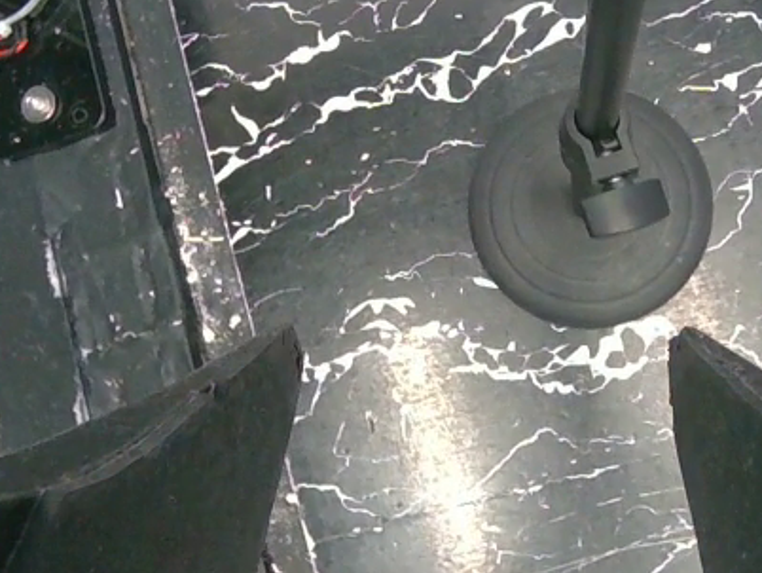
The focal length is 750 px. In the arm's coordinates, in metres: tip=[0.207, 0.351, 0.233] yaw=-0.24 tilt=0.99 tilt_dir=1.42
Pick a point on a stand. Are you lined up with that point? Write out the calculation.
Stand: at (544, 215)
Spot straight below the gripper: (540, 342)
Offset right in the picture ≈ 0.002 m
Offset up in the picture ≈ 0.061 m
Picture right, in the arm's axes = (cos(yaw), sin(yaw)) = (cos(-0.24), sin(-0.24)) = (0.971, -0.238)
Picture up, in the arm's axes = (-sin(yaw), cos(yaw)) = (0.238, 0.971)
Move = offset right * picture right + offset up * picture up = 0.002 * (0.971, -0.238) + 0.061 * (0.238, 0.971) = (0.016, 0.059) m
Target = tip + move = (0.207, 0.351) + (0.016, 0.059) = (0.223, 0.410) m
Distance to move = sqrt(0.016^2 + 0.059^2) = 0.061 m
Lined up (within 0.02 m)? 0.061 >= 0.02, so no
